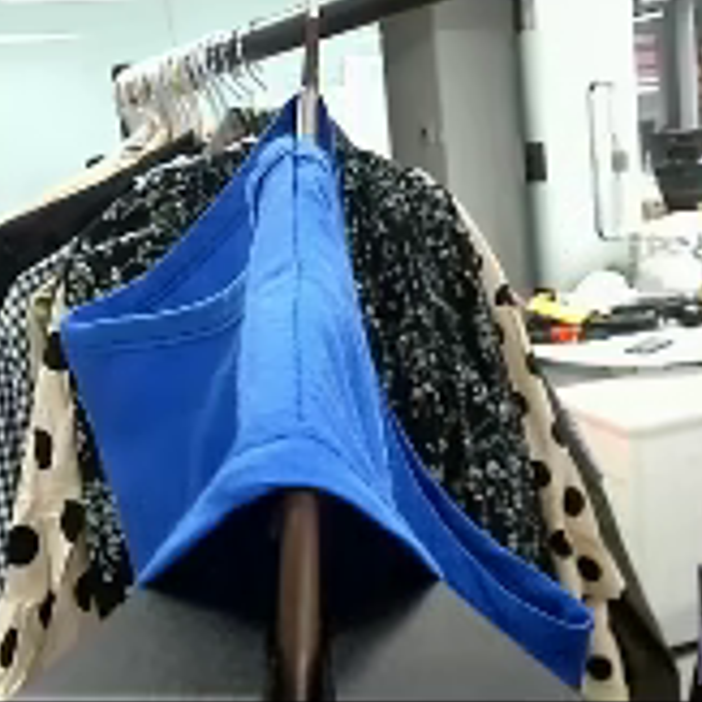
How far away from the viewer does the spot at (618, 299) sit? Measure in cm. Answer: About 327.8 centimetres.
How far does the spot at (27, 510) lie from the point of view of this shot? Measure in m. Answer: About 0.649 metres.
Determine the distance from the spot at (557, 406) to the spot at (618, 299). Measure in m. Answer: About 2.451 metres.
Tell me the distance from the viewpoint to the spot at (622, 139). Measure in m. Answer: About 4.011 metres.
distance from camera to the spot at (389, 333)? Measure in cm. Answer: About 77.5 centimetres.
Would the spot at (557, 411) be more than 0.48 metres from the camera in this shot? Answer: Yep.
